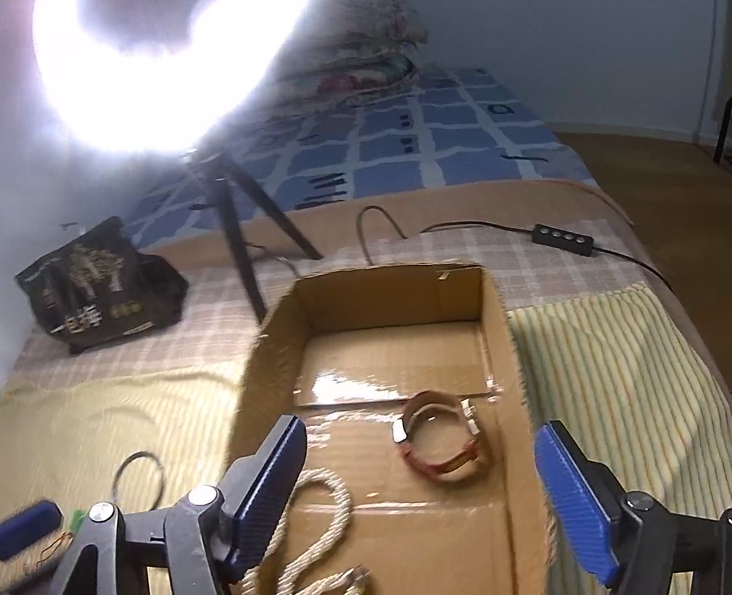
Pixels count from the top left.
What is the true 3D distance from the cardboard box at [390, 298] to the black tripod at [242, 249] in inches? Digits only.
6.3
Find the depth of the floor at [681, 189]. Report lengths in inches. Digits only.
39.1
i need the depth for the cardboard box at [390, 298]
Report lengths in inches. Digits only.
12.4
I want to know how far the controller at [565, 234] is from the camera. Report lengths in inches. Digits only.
14.6
